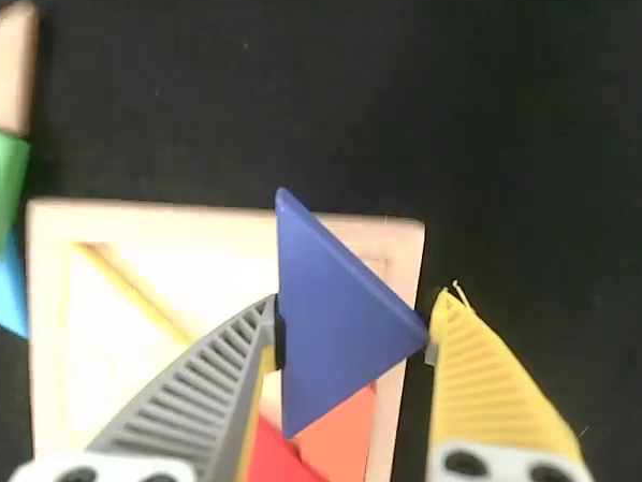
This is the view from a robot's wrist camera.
depth reading for the square wooden tray at (47, 307): 15 cm
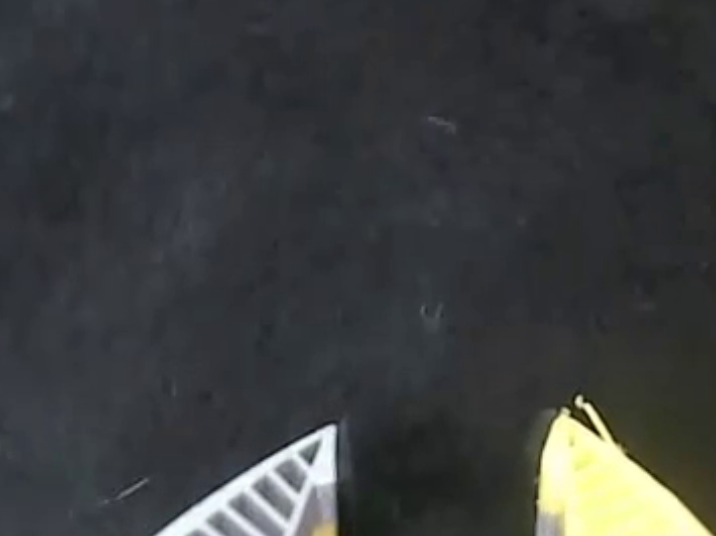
depth reading for pixel (523, 410): 14 cm
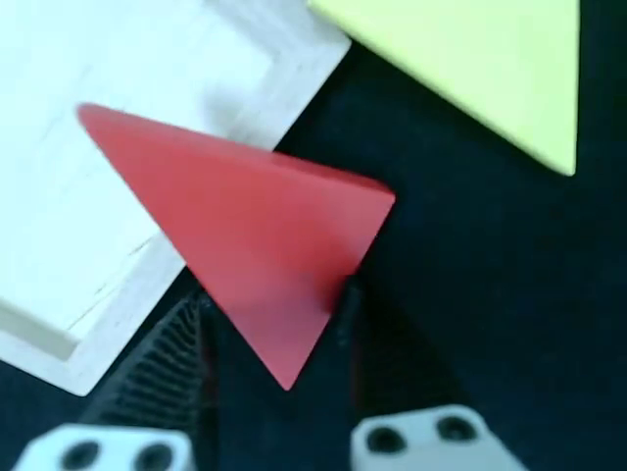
depth reading for the yellow triangle at (470, 70): 9 cm
